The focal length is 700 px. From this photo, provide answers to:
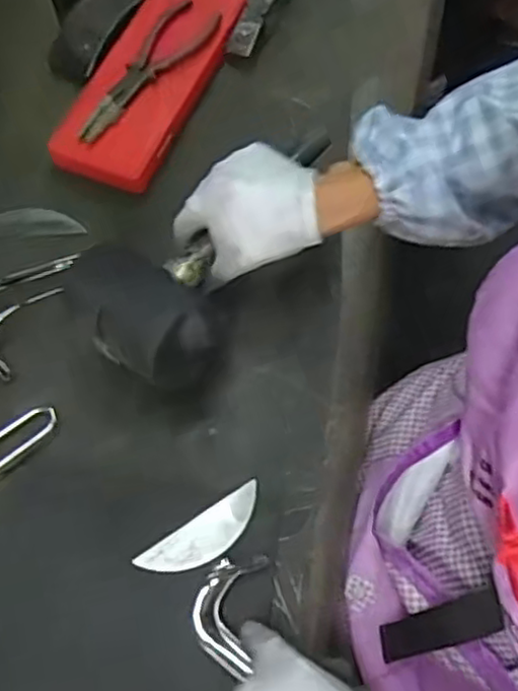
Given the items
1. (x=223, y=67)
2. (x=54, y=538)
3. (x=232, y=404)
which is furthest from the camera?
(x=223, y=67)

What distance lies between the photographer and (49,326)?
586 mm

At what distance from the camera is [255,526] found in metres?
0.509

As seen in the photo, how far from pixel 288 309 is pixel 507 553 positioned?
338mm

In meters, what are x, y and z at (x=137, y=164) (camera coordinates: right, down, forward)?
(-0.114, -0.169, 0.649)

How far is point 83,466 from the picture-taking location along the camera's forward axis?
53.6cm

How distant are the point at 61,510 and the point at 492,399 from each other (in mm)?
329

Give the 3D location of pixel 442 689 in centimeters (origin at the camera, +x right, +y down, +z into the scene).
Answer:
(12.4, 23.1, 47.7)

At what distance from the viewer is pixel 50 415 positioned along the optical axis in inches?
21.81

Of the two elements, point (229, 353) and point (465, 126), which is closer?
point (465, 126)

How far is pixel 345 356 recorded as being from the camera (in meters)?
0.571

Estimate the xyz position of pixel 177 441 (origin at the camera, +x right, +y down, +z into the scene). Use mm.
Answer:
(-63, 74, 543)

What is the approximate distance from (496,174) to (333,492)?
0.259 m

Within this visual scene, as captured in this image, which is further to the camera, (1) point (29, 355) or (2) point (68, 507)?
(1) point (29, 355)

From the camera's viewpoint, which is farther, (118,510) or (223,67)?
(223,67)

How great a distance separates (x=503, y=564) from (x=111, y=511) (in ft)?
1.010

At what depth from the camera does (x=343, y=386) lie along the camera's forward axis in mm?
563

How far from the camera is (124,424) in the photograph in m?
0.552

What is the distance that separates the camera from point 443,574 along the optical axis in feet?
1.476

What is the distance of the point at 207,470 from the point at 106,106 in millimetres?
350

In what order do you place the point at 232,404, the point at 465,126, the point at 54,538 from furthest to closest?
the point at 232,404
the point at 54,538
the point at 465,126

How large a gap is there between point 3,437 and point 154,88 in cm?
35.1

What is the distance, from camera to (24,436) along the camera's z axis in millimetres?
545
